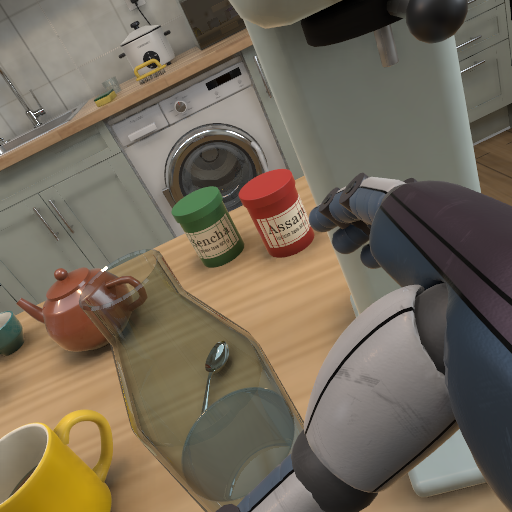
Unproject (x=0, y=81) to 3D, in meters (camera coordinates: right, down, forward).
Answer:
(-1.228, -0.839, 2.146)

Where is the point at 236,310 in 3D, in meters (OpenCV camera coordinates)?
(-0.025, 0.069, 0.563)

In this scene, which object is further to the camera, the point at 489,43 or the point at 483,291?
the point at 489,43

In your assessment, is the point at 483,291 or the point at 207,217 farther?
the point at 207,217

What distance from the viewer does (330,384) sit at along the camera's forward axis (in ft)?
0.27

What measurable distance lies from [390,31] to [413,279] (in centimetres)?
16.3

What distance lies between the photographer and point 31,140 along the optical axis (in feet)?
5.87

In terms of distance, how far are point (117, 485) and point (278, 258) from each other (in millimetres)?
334

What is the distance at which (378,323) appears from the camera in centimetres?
7.8

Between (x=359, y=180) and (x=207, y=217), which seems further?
(x=207, y=217)

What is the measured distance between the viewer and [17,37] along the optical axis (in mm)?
2076

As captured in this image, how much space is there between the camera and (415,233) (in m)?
0.09

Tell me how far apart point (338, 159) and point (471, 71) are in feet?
6.60

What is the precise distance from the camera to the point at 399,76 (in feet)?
0.92

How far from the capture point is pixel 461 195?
9.4 centimetres

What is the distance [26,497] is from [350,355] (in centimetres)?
35.1

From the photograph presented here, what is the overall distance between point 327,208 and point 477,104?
7.238 ft

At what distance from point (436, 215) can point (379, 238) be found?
16 mm

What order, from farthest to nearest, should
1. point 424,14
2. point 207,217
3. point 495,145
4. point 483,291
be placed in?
point 495,145 → point 207,217 → point 424,14 → point 483,291

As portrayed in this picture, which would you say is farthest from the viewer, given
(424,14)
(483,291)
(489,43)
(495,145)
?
(495,145)

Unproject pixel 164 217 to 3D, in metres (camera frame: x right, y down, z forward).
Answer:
(-0.421, -0.177, 2.053)

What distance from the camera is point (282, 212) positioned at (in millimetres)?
579

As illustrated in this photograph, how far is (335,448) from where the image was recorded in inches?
3.22
